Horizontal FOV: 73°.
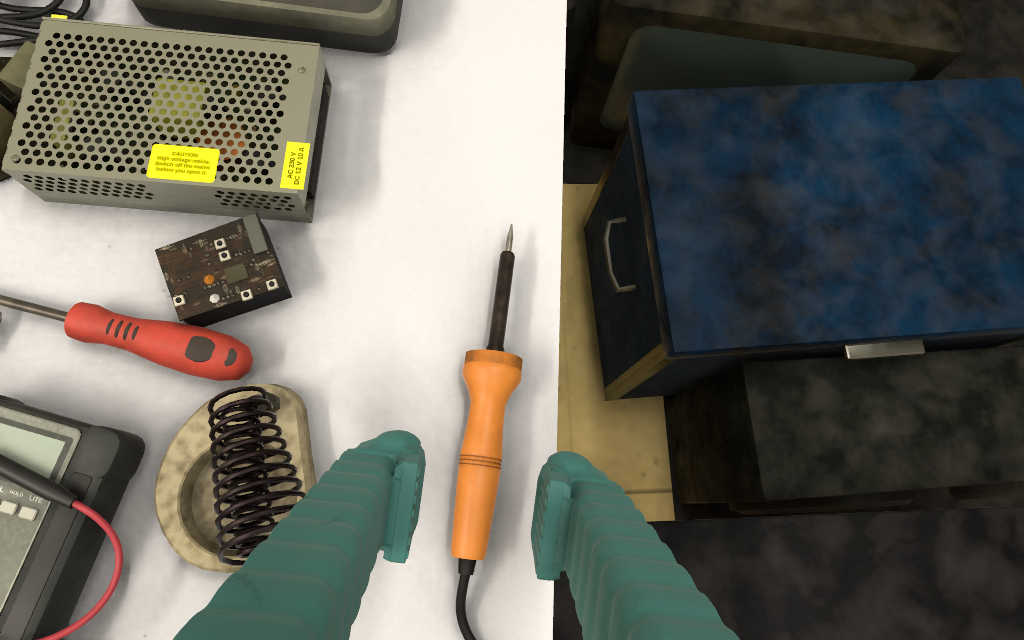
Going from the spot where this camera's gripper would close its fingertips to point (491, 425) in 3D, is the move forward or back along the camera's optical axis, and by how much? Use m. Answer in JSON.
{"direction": "forward", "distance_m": 0.085}

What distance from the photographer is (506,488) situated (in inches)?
15.56

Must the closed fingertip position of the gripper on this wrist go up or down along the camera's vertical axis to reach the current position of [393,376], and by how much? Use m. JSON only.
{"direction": "up", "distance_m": 0.043}

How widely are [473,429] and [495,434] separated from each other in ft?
0.040

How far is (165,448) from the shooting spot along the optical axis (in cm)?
38.7

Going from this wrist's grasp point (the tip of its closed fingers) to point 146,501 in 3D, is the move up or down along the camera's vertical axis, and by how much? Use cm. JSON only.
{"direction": "down", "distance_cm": 2.3}

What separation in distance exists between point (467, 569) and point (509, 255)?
17.7cm

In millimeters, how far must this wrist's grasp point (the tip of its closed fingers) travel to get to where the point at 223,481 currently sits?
110

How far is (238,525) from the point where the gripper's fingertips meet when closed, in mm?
107

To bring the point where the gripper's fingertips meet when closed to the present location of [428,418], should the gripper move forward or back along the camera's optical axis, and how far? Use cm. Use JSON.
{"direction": "forward", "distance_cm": 10.9}

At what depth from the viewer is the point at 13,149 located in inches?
15.03

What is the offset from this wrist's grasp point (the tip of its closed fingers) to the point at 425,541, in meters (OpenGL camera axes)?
(-0.034, -0.047, -0.091)

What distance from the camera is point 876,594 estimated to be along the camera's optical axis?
64.9cm

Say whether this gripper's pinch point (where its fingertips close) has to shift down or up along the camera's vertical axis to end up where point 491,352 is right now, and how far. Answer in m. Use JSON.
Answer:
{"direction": "up", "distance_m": 0.059}

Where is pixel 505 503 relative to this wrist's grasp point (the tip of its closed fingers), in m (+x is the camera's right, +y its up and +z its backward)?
(0.011, -0.028, -0.100)

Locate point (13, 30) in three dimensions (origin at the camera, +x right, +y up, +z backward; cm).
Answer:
(-31.9, 18.5, -44.2)

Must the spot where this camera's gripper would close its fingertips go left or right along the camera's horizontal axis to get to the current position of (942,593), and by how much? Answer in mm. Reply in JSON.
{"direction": "right", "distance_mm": 421}

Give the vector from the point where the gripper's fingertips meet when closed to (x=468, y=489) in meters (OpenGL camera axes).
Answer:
(-0.009, -0.014, -0.075)

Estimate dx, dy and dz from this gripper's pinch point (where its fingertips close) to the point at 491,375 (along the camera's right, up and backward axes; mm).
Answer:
(3, 46, -86)

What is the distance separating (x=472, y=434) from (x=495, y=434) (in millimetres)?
13
